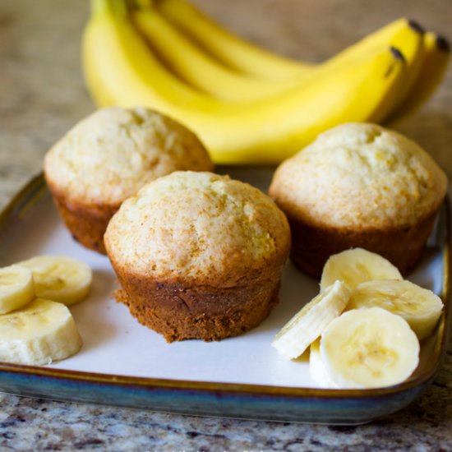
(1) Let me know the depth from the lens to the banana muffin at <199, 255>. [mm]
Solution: I'd say 390 millimetres.
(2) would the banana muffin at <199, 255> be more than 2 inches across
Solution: yes
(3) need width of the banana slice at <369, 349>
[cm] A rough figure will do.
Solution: The banana slice at <369, 349>: about 3 centimetres.
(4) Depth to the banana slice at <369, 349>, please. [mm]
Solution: Approximately 360 millimetres.
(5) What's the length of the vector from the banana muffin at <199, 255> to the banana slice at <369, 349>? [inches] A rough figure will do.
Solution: Looks like 3 inches.
